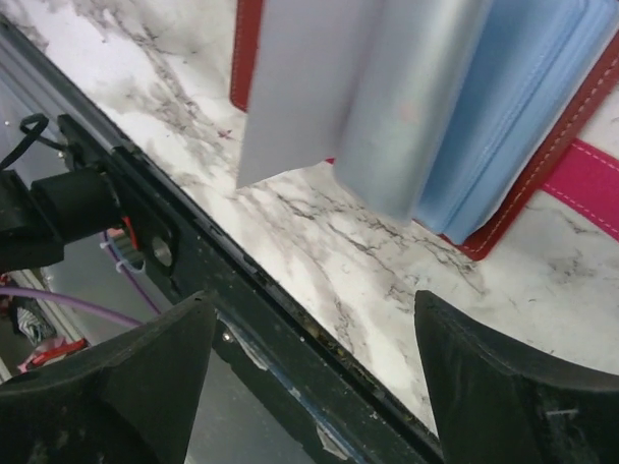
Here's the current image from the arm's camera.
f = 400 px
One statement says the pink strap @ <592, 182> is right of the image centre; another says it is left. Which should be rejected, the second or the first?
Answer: The second
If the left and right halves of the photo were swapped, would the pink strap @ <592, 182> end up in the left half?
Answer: Yes
